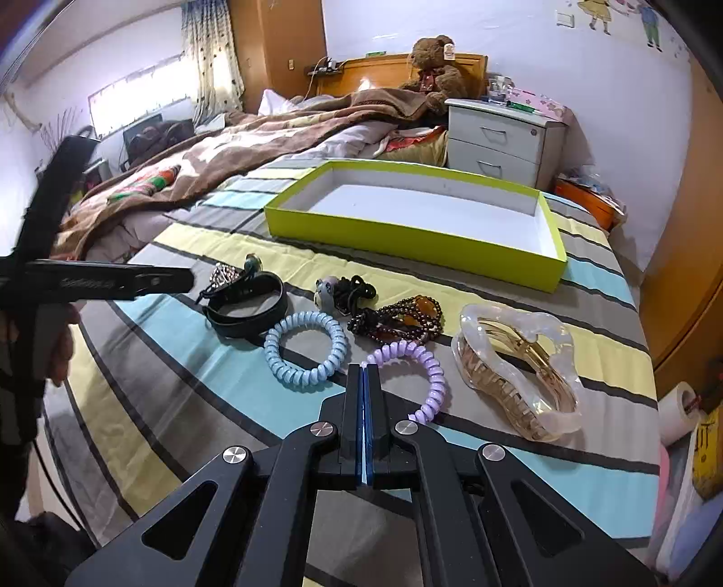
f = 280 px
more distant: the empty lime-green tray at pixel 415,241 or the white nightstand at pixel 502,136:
white nightstand
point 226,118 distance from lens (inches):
74
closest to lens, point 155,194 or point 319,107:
point 155,194
